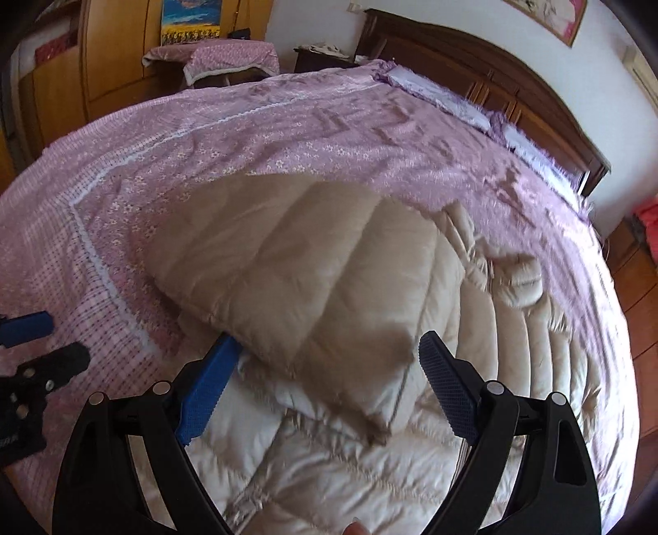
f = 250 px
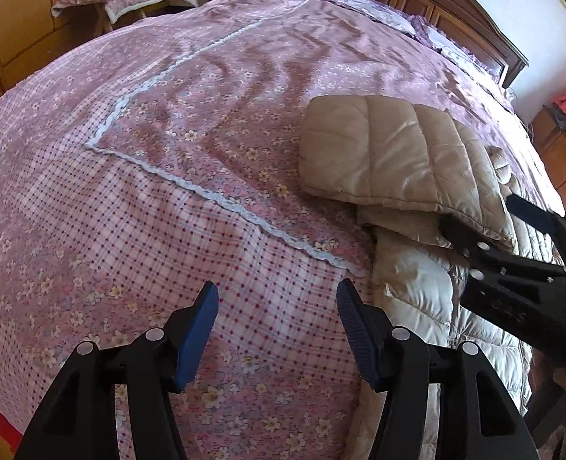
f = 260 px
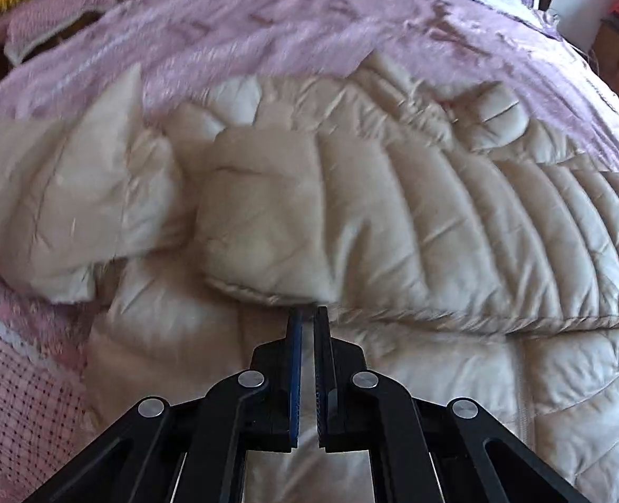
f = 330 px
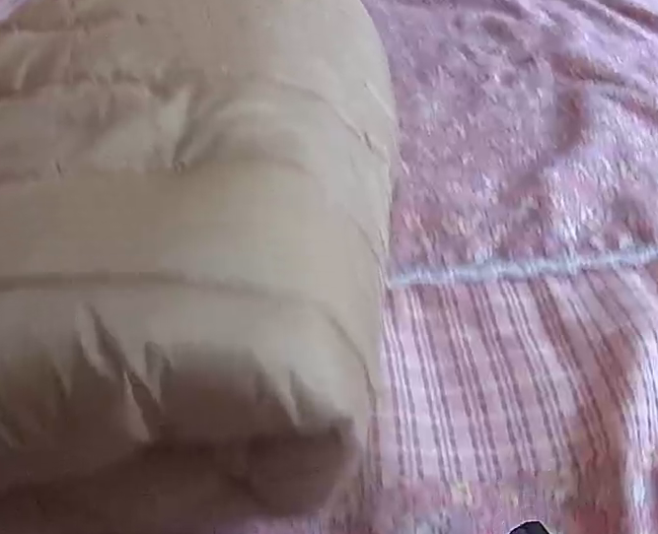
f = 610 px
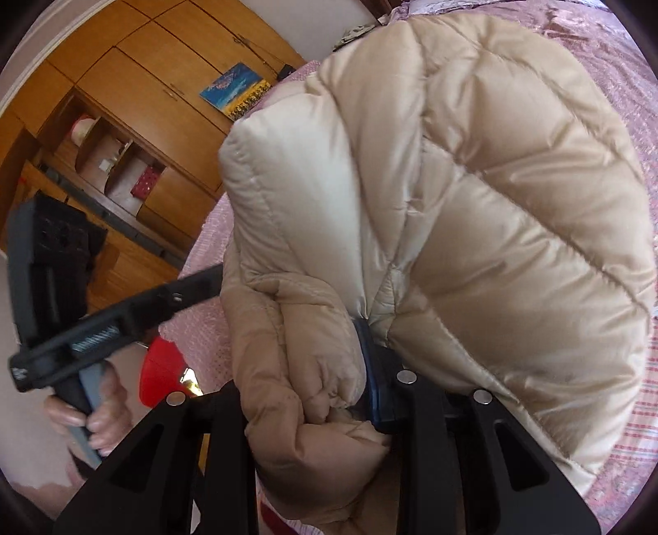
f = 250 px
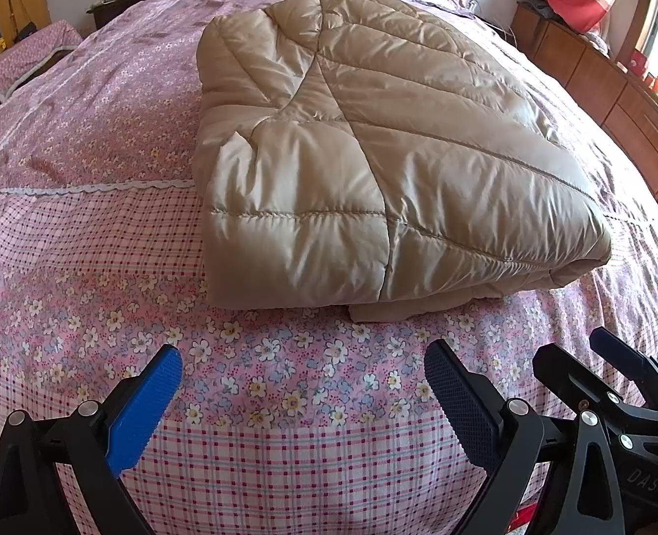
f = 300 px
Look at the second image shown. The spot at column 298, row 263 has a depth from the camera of 6.4 inches.
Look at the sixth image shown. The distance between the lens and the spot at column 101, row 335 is 4.8 inches.
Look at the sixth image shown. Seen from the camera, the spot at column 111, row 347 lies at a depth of 4.8 inches.
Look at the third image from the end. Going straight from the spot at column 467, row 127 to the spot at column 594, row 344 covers 6.8 inches.
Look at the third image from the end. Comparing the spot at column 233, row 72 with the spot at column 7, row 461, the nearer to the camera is the spot at column 7, row 461.
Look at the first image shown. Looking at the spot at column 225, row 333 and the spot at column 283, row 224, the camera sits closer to the spot at column 225, row 333.
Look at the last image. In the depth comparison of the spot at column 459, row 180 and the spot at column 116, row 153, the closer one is the spot at column 459, row 180.
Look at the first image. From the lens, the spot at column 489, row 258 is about 10.9 inches away.
